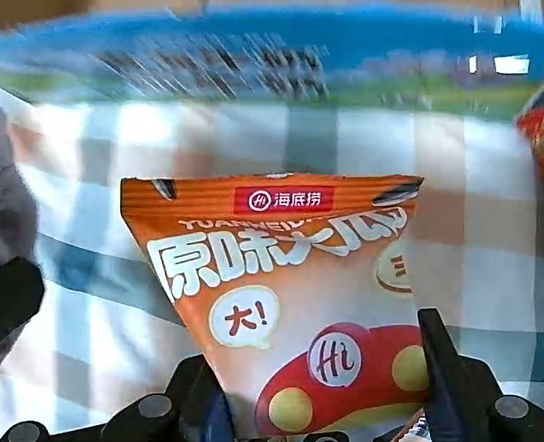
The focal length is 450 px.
Depth of the orange snack bag near (291, 285) from the viewer in cm? Answer: Approximately 10.0 centimetres
Depth of pixel (374, 340) from the viewer in cm? Answer: Approximately 9.7 centimetres
Depth of pixel (392, 136) from the viewer in cm? Answer: Approximately 23.7 centimetres
Depth of pixel (452, 119) from the viewer in cm? Answer: Approximately 23.1 centimetres
Depth of pixel (57, 129) from the viewer in cm? Answer: Approximately 28.3 centimetres
